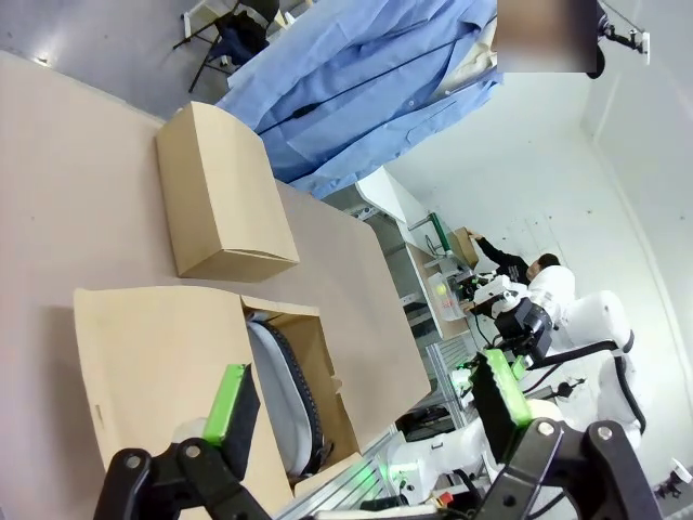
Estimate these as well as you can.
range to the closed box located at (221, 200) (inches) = 19.1
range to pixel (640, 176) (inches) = 106.4
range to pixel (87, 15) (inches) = 55.4
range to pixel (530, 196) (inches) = 135.0
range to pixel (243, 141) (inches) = 23.2
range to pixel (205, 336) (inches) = 14.8
